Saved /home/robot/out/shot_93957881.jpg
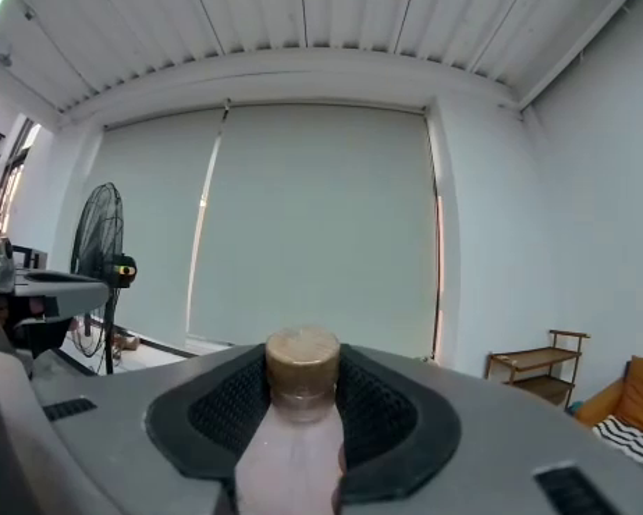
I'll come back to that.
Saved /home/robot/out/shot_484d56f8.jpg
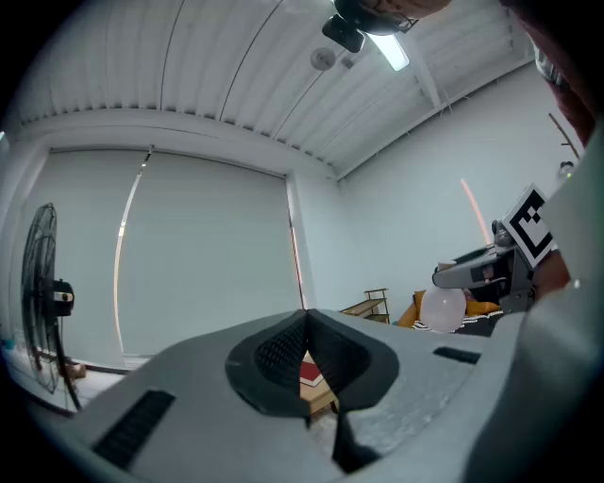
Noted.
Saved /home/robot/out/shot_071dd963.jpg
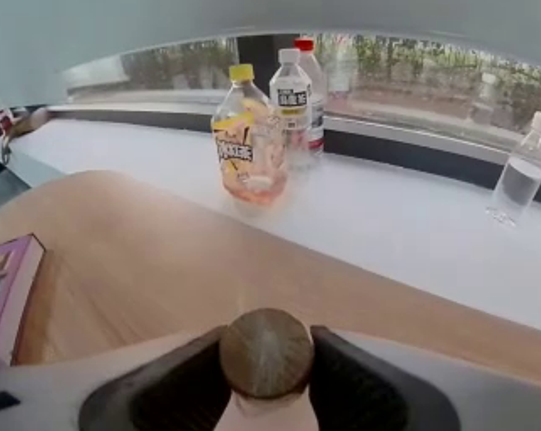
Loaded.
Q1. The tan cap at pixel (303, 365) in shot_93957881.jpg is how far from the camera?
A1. 0.09 m

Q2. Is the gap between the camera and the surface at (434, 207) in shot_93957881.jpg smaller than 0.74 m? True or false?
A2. false

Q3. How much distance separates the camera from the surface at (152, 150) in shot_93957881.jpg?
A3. 1.49 m

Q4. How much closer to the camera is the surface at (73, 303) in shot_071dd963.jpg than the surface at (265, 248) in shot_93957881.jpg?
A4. 1.19 m

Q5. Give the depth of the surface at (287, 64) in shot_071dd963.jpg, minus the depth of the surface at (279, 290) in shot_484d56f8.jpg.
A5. -1.12 m

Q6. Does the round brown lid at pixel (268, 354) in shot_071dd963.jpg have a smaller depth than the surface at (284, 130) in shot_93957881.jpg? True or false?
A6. true

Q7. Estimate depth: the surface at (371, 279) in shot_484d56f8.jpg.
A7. 2.04 m

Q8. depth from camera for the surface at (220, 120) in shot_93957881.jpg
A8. 1.52 m

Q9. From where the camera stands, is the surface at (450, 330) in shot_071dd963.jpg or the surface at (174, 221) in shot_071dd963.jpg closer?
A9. the surface at (450, 330) in shot_071dd963.jpg

